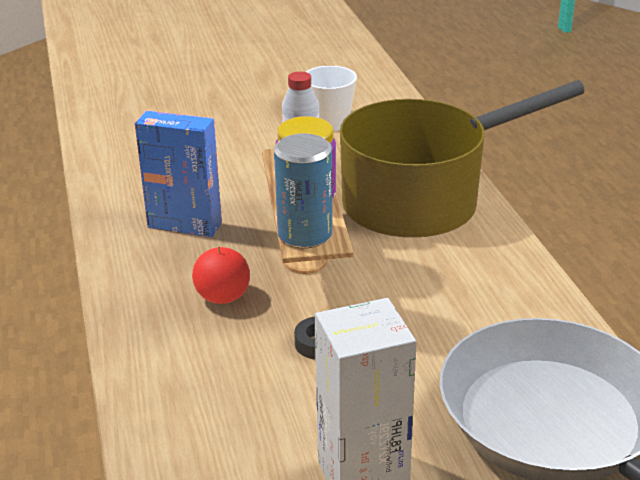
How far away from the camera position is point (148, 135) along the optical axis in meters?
1.387

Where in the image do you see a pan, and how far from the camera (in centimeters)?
[547,399], 115.9 centimeters

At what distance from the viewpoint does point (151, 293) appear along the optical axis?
1342mm

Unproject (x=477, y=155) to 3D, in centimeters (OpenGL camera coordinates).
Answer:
(21.3, 11.4, -142.4)

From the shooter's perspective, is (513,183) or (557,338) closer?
(557,338)

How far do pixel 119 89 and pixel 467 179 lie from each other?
72.4 cm

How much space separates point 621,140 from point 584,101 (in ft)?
1.004

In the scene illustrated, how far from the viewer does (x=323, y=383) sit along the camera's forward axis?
1.004 meters

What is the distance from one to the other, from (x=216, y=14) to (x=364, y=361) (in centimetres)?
135.8

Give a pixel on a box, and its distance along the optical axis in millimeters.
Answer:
(179, 172), 1405 millimeters

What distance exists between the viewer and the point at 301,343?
4.019ft

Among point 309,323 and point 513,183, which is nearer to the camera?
point 309,323

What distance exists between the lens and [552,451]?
1.092 m

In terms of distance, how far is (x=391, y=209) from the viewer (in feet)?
4.666

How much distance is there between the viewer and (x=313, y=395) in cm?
117.6

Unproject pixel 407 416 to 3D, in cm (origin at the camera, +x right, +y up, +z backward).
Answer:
(8.3, -16.7, -99.6)

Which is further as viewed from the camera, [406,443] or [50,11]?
[50,11]

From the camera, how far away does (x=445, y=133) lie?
1549 millimetres

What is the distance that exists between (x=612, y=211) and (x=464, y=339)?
210.5 centimetres
